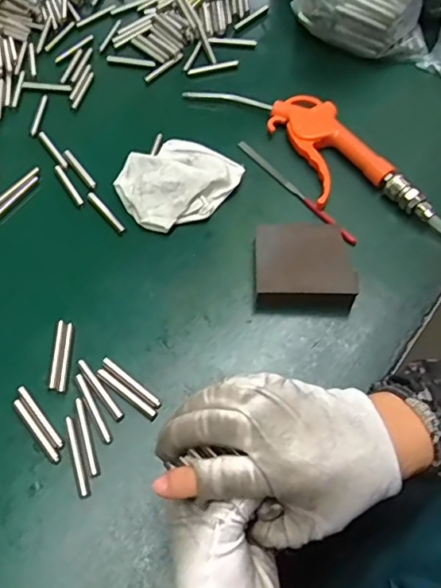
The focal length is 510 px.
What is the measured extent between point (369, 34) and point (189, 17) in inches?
8.57

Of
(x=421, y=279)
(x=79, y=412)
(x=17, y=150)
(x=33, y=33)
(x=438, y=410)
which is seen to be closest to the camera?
(x=438, y=410)

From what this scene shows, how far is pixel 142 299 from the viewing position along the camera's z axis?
439mm

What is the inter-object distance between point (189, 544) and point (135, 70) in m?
0.504

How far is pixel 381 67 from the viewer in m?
0.602

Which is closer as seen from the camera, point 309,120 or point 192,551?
point 192,551

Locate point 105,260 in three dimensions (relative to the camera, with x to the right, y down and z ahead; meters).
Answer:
(-0.105, -0.031, 0.458)

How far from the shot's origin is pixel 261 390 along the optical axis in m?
0.317

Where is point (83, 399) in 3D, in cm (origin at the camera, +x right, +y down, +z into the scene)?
(-10.7, 8.2, 39.9)

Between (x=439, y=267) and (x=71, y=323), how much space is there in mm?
325

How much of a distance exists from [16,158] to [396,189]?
1.239 ft

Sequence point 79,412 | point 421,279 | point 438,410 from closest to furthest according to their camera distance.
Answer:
point 438,410 → point 79,412 → point 421,279

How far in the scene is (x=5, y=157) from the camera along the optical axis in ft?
1.690

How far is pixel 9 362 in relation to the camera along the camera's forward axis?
1.365ft

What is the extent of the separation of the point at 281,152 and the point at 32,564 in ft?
1.382

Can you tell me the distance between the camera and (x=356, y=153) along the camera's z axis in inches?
19.87

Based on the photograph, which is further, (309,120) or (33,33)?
(33,33)

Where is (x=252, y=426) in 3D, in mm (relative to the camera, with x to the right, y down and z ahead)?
(17, 74, 295)

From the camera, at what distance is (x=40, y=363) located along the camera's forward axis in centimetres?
41.5

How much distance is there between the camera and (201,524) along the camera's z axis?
293 millimetres

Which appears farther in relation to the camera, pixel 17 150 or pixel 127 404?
pixel 17 150

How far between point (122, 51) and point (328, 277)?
15.38 inches

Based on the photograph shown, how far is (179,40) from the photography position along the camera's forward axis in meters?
0.602
